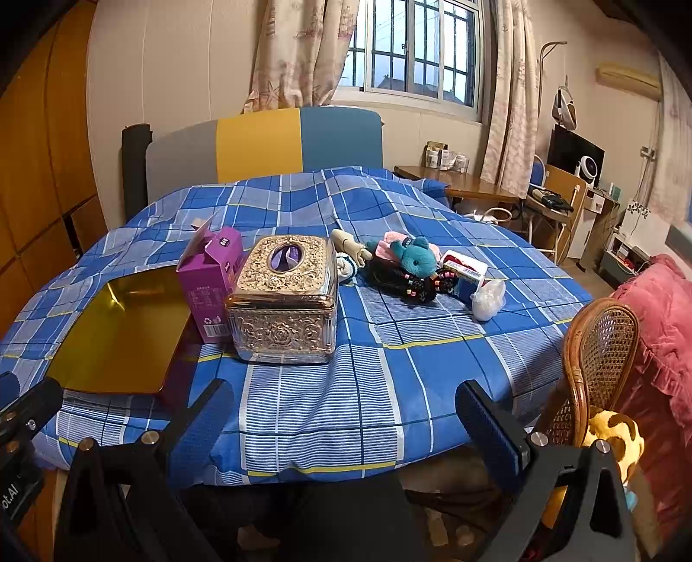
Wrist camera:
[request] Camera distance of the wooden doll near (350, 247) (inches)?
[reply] The depth is 18.0 inches.
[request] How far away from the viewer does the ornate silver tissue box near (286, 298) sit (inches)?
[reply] Estimated at 10.3 inches.
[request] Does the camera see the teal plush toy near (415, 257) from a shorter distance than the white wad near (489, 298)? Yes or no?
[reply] no
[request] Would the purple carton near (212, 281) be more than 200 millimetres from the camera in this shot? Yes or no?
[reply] yes
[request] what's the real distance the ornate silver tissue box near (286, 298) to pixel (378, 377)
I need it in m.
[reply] My estimate is 0.140 metres.
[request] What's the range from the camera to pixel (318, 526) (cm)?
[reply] Its depth is about 20.6 centimetres.
